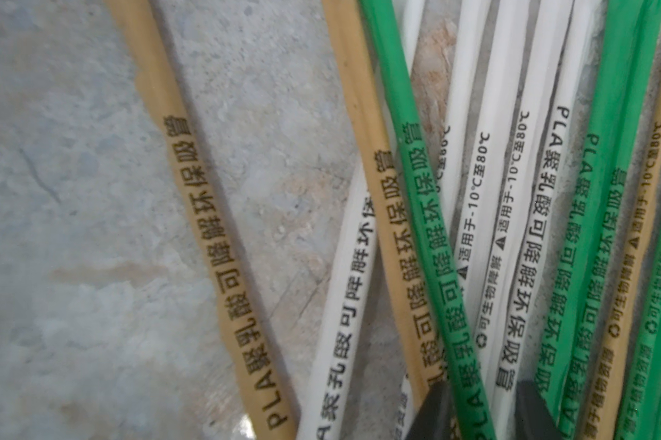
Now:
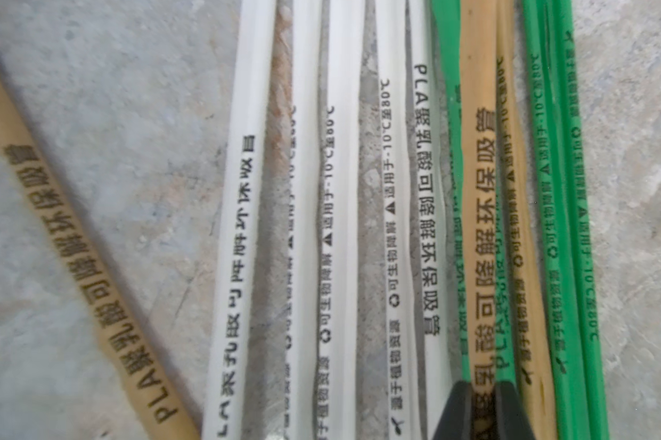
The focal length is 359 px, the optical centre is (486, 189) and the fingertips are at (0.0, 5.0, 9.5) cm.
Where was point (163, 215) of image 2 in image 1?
[304, 209]
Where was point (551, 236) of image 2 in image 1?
[654, 310]
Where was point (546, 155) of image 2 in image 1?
out of view
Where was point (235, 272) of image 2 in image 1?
[352, 289]
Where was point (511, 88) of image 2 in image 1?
[660, 153]
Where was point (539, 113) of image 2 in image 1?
out of view
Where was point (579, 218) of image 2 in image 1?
out of view
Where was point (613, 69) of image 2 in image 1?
out of view
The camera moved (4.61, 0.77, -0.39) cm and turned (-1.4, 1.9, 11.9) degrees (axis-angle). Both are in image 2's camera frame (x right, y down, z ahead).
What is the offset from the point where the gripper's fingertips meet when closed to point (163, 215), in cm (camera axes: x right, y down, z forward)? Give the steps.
Match in image 1: (304, 209)
Lens distortion: small
Corrected for the turn = (304, 209) rotated by (1.4, -1.9, -11.9) degrees = (297, 239)
Parallax in x = 297 − 163 = 134 px
Pixels from centre = 297 − 486 = -189 px
Depth = (focal length × move right − pixels from centre × move ahead) ÷ parallax = (359 × 4.61 − (-189) × (-0.39)) ÷ 134 = (1654.99 − 73.71) ÷ 134 = 1581.28 ÷ 134 = 11.8 cm
Right of the camera = (x − centre x) × depth ÷ focal length = (163 − 486) × 11.8 ÷ 359 = -10.6 cm
Down from the camera = (y − centre y) × depth ÷ focal length = (215 − 189) × 11.8 ÷ 359 = 0.9 cm
From the fingertips = (right, down, depth) − fingertips = (-10.6, 0.9, 11.8) − (0.0, 5.0, 9.5) = (-10.6, -4.1, 2.3) cm
Between the fingers? no
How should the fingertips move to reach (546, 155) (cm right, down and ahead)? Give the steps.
Match in image 1: out of view, so can't triangulate
Depth by eye ≈ 13.4 cm
Right of the camera = (x − centre x) × depth ÷ focal length = (546 − 486) × 13.4 ÷ 359 = 2.2 cm
Down from the camera = (y − centre y) × depth ÷ focal length = (155 − 189) × 13.4 ÷ 359 = -1.3 cm
From the fingertips = (right, down, depth) − fingertips = (2.2, -1.3, 13.4) − (0.0, 5.0, 9.5) = (2.2, -6.3, 3.9) cm
Between the fingers? no
